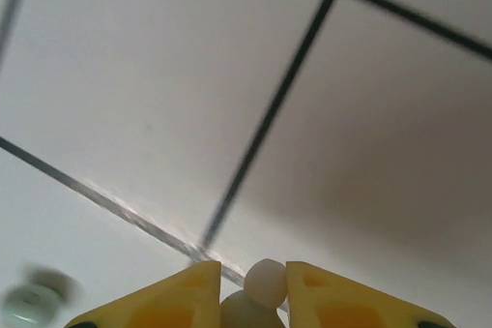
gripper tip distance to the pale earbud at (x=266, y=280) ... 0.01 metres
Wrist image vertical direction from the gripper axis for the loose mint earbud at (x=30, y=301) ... Down
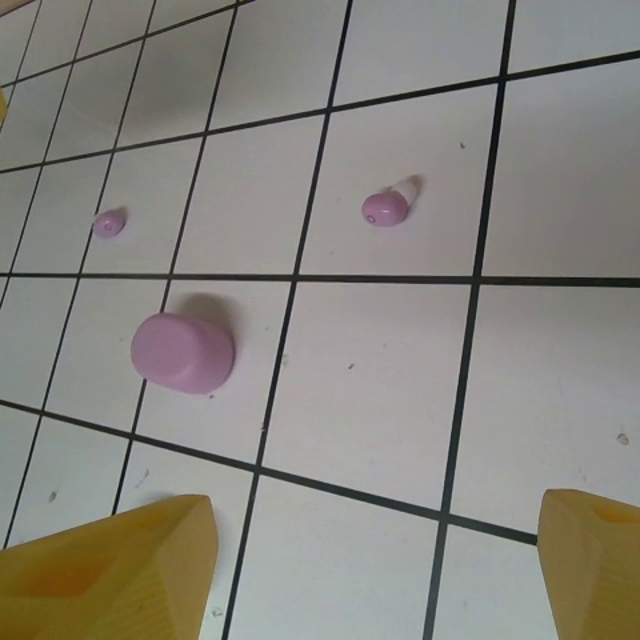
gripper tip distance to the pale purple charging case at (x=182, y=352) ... 0.20 metres
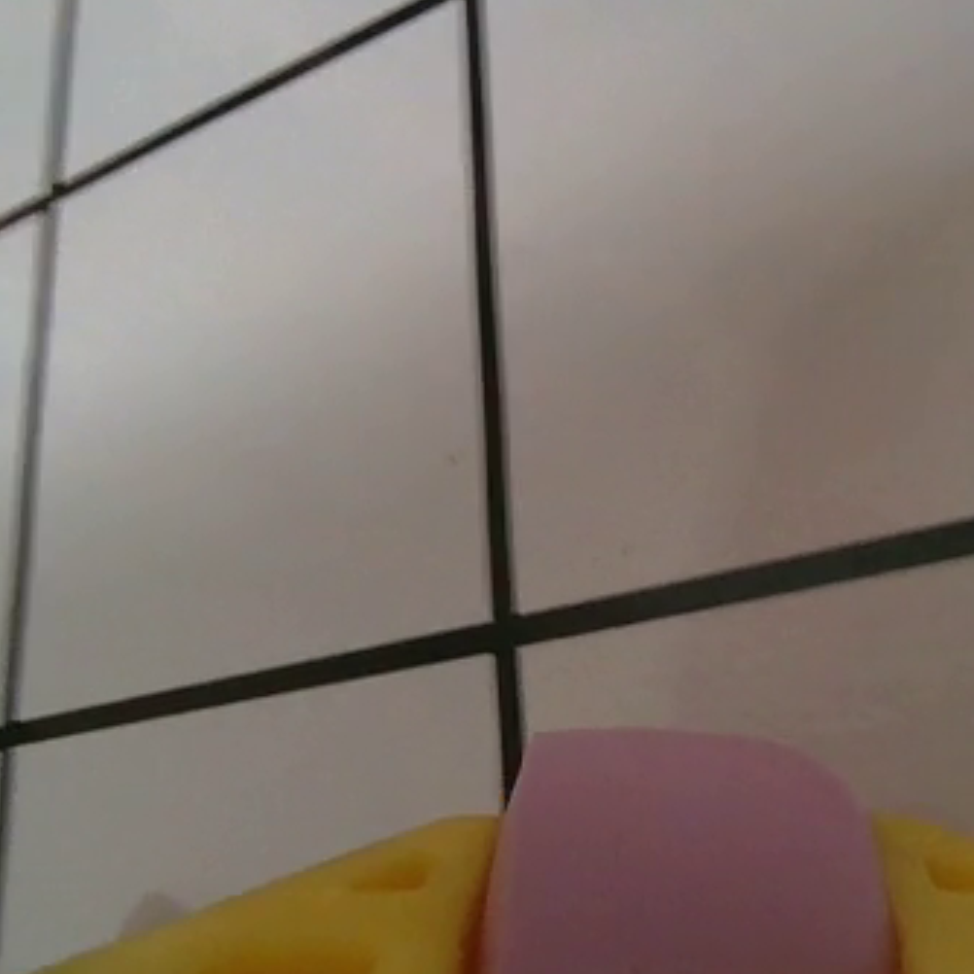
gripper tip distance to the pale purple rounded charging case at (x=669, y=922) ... 0.02 metres
